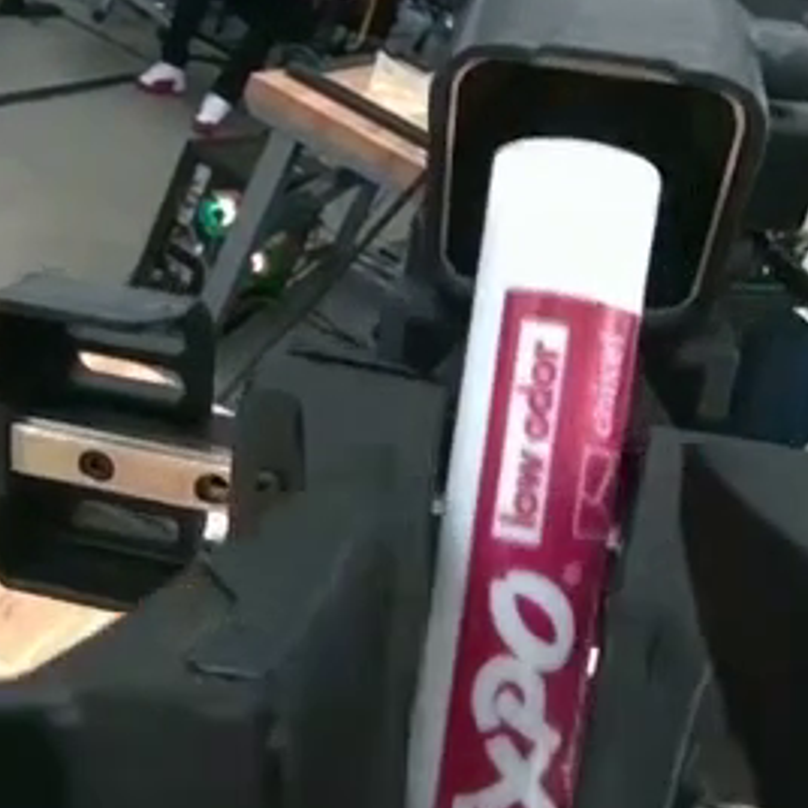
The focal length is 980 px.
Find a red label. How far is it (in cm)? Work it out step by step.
Position in the image: (562, 375)
Edge pixels: (469, 569), (600, 588)
Size in the image = sqrt((600 - 469)^2 + (588 - 569)^2) = 132 px
Physical size ≈ 1.4 cm
Depth = focal length * physical size / size in the image = 980 * 1.4 / 132 = 10.4 cm
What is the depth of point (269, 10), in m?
3.967
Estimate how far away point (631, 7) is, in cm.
14.4
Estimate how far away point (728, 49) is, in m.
0.138
